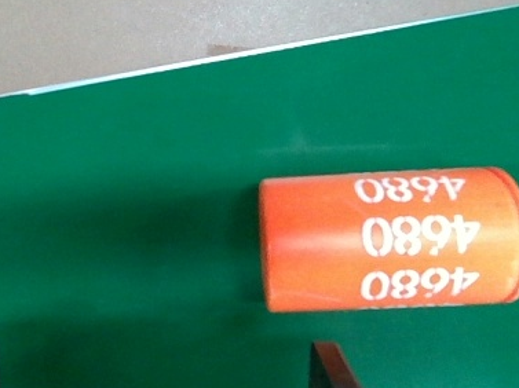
> How much should the hand move in the plane normal to the approach direction to point right at the orange cylinder at pixel (395, 240)? Reply in plain English.
It needs 2.9 inches right and 1.4 inches up.
> Estimate the camera's range to the orange cylinder at pixel (395, 240). Reply in plain English.
6.5 inches.
